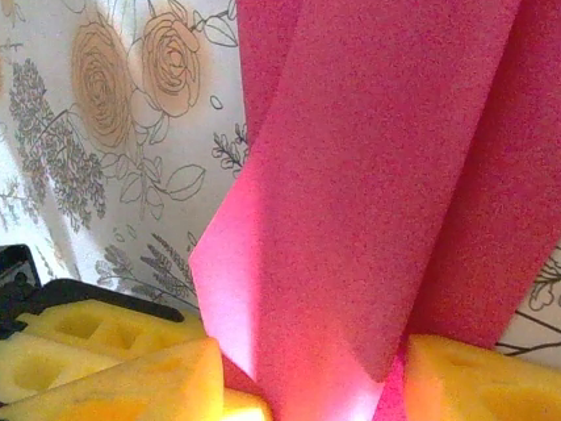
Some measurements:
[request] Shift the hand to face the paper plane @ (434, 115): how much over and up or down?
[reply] right: 0.017 metres, up: 0.047 metres
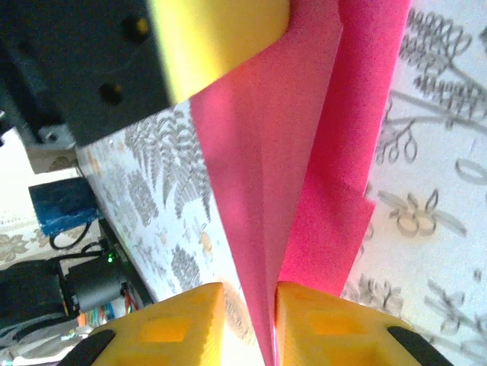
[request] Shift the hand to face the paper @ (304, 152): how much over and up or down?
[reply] right: 0.017 metres, up: 0.042 metres
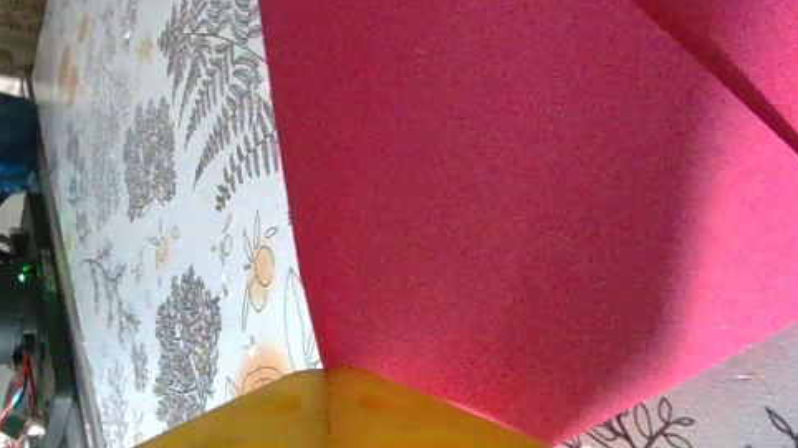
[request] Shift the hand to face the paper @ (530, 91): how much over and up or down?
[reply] right: 0.026 metres, up: 0.044 metres
